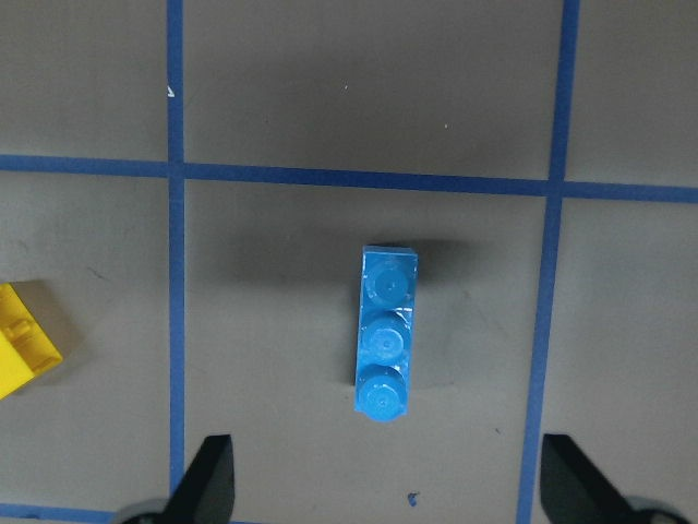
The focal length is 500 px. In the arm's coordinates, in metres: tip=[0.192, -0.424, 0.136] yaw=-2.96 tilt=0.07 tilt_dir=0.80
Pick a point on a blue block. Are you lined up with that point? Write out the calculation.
Blue block: at (384, 333)
Spot straight below the gripper: (386, 342)
Error right in the image ≈ -0.001 m
Error up in the image ≈ 0.005 m
Image right, in the arm's axes = (cos(yaw), sin(yaw)) = (cos(-2.96), sin(-2.96)) = (-0.984, -0.181)
Image up, in the arm's axes = (-sin(yaw), cos(yaw)) = (0.181, -0.984)
Move = error right × image right + error up × image up = -0.001 × (-0.984, -0.181) + 0.005 × (0.181, -0.984) = (0.002, -0.005) m
New position = tip + move = (0.192, -0.424) + (0.002, -0.005) = (0.194, -0.429) m
Distance to move = √(0.002² + (-0.005)²) = 0.005 m
Lined up (within 0.02 m)? 0.005 < 0.02, so yes
